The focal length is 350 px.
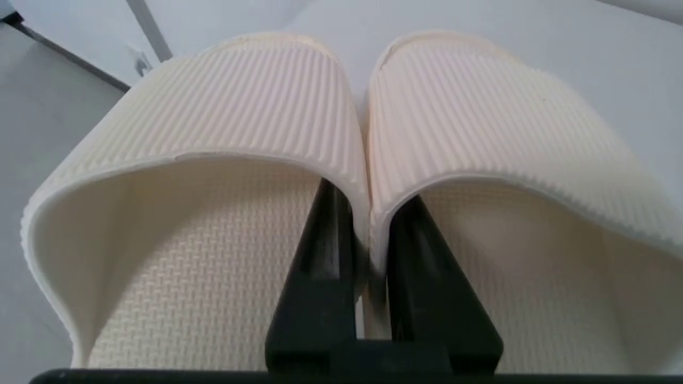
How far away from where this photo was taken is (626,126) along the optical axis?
0.27 m

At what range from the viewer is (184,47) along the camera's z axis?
26.19 inches

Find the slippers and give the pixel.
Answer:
[352, 139]
